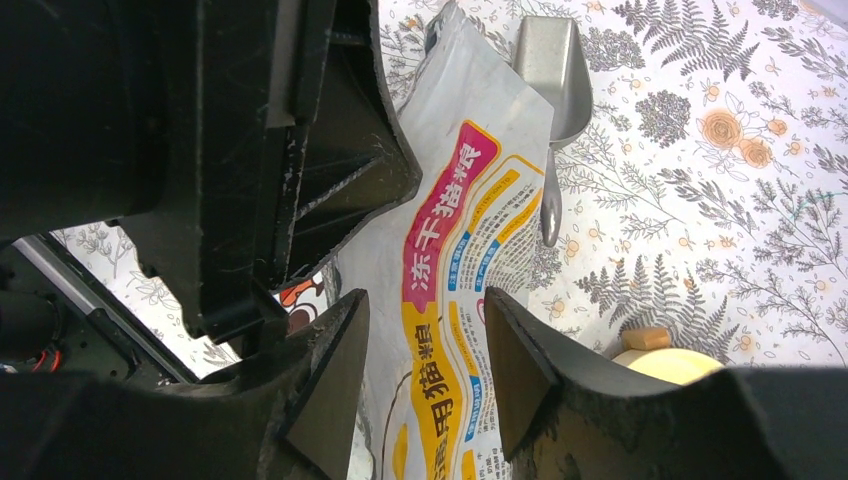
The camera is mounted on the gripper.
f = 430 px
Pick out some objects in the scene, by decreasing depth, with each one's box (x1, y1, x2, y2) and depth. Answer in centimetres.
1. metal scoop: [513, 16, 593, 247], 44.6 cm
2. pale yellow bowl: [613, 348, 723, 385], 36.1 cm
3. brown wooden block: [621, 327, 671, 351], 35.8 cm

